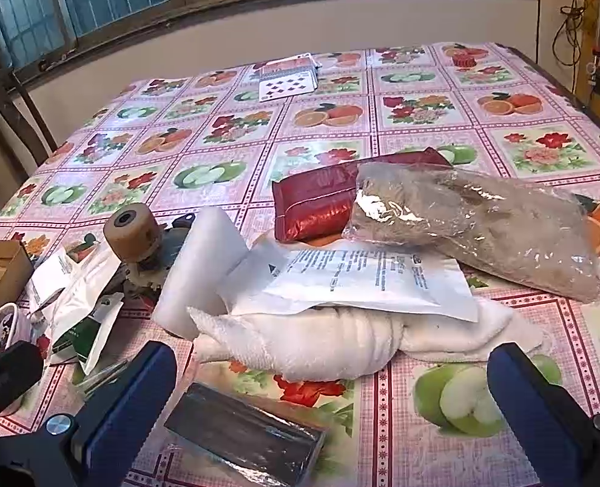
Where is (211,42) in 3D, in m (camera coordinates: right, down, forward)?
(-0.362, -0.785, 1.285)

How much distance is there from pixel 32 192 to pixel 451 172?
57.5 cm

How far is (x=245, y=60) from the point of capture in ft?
4.345

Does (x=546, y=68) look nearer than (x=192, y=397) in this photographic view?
No

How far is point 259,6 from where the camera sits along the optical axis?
1.192m

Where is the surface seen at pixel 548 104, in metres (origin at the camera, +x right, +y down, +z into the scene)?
(0.318, -0.181, 0.381)

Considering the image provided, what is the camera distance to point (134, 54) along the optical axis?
4.377 ft

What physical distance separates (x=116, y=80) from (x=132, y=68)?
10.9 cm

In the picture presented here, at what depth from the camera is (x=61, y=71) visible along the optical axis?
139.5 cm

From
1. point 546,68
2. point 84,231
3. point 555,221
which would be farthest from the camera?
point 546,68

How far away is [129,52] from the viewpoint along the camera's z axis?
4.369 ft

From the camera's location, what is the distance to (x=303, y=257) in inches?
9.66

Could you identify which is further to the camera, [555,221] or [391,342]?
[555,221]

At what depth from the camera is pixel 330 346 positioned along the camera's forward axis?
0.175 metres

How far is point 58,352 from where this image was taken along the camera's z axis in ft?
0.834

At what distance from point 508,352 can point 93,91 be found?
1865mm

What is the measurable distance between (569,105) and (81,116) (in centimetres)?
190.9

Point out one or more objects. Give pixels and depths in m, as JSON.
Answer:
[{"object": "white towel", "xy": [321, 340], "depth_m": 0.176}]
